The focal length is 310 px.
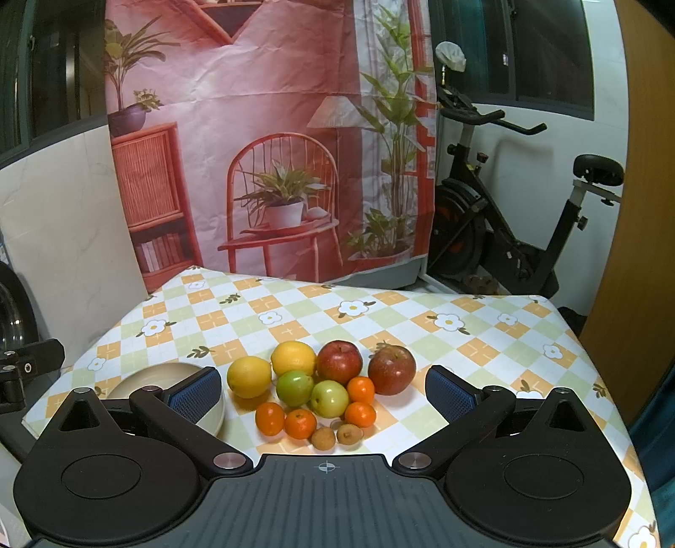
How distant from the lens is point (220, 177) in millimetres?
908

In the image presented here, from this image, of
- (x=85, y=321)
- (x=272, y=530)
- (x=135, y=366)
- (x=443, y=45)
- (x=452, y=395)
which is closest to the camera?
(x=272, y=530)

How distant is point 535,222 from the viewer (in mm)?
1223

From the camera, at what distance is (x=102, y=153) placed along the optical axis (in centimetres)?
89.2

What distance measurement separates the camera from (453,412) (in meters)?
0.102

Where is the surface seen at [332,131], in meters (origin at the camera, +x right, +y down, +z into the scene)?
(0.031, -0.577, 1.008)

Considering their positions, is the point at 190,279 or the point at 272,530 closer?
the point at 272,530

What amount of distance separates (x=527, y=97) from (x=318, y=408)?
5.649 ft

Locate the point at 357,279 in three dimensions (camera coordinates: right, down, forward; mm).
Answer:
(145, -66, 1358)

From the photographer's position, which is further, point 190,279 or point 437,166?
point 437,166

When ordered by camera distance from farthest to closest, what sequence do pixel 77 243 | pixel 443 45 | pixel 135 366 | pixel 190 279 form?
pixel 443 45 > pixel 77 243 > pixel 190 279 > pixel 135 366

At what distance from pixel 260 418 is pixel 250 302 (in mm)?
321

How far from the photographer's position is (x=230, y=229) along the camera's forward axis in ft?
3.295

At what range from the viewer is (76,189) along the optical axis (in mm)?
898

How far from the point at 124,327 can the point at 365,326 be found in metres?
0.488

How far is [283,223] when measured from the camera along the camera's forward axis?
1.086m

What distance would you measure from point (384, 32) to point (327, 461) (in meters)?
1.354

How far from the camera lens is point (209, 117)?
802 millimetres

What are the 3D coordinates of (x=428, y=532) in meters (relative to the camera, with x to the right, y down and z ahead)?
(0.017, 0.038, 0.038)

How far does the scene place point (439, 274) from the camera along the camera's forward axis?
1.568 m

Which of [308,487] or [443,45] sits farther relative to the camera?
[443,45]

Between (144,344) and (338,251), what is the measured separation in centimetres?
87.6

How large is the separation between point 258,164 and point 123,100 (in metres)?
0.497
